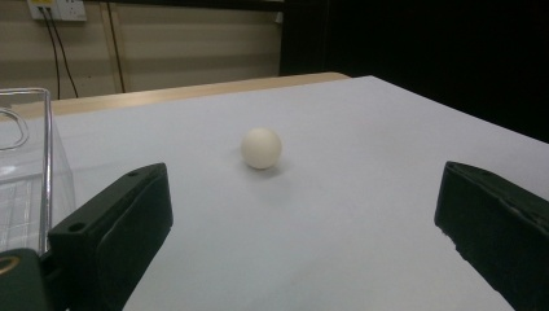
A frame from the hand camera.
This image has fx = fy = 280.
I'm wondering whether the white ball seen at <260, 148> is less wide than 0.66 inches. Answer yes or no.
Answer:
No
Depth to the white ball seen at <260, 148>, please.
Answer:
Approx. 10 inches
